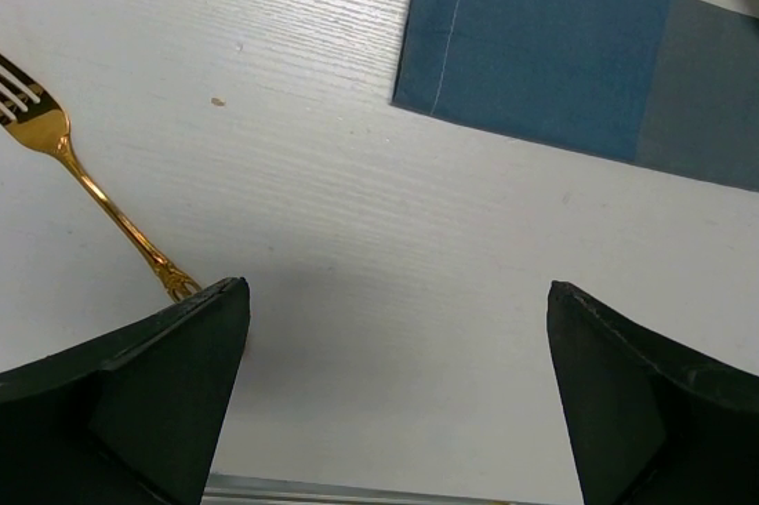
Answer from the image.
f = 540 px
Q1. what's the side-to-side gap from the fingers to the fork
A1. Left by 18.3 cm.

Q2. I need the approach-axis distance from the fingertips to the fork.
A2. 12.5 cm.

